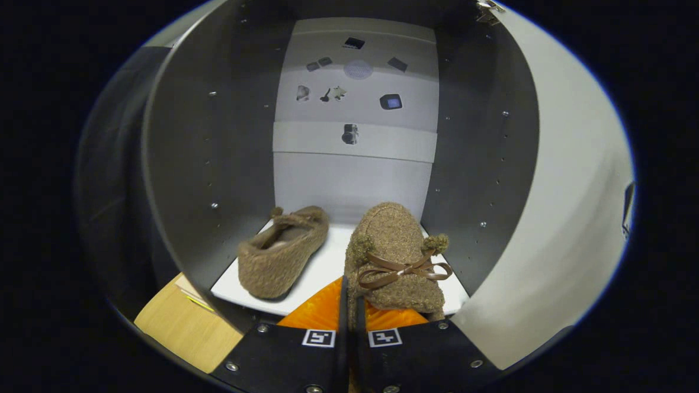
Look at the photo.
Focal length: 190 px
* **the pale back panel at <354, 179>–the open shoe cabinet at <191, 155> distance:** 31.1 cm
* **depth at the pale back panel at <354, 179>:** 40.6 cm
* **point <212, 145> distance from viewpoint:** 19.0 cm
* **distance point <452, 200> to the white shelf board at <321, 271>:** 24.5 cm
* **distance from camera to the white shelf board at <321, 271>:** 25.6 cm
